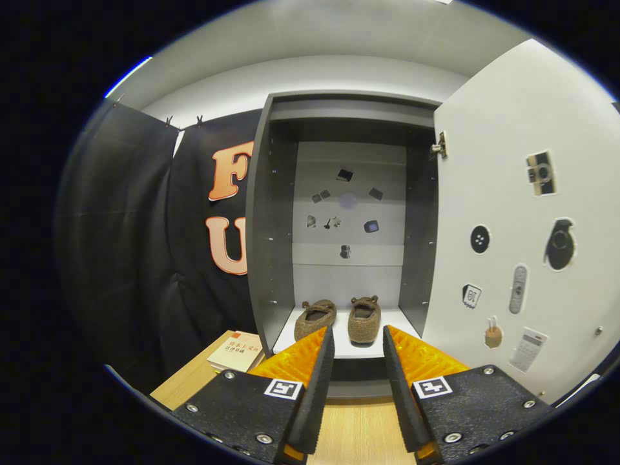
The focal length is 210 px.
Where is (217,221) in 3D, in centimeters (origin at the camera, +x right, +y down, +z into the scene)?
(-37.4, -5.1, 79.9)

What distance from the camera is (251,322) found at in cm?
80.1

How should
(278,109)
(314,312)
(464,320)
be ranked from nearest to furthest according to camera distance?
(464,320), (278,109), (314,312)

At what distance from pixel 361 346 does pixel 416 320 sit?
167 mm

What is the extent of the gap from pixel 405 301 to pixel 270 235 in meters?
0.43

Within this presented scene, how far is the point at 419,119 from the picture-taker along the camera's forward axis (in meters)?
0.32

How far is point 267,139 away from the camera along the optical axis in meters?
0.37

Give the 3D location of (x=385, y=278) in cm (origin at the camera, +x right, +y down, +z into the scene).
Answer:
(23.2, 16.6, 61.2)

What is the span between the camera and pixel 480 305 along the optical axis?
180 mm

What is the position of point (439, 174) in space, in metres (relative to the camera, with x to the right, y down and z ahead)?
(0.222, -0.123, 0.311)

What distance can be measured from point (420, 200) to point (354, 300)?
0.34 metres

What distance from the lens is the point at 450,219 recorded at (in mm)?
277

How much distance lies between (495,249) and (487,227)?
0.04 meters

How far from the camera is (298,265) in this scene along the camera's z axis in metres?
0.65

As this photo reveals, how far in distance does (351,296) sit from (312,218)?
11.86 inches

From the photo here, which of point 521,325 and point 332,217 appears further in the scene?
point 332,217

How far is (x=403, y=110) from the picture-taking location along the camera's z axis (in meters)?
0.32

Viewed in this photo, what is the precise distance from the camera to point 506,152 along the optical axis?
0.458 ft

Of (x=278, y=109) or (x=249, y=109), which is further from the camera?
(x=249, y=109)

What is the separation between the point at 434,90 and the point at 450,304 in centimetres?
113.1

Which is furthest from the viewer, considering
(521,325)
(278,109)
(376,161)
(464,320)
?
(376,161)

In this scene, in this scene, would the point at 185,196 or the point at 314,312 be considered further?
the point at 185,196

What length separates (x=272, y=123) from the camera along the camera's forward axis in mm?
374
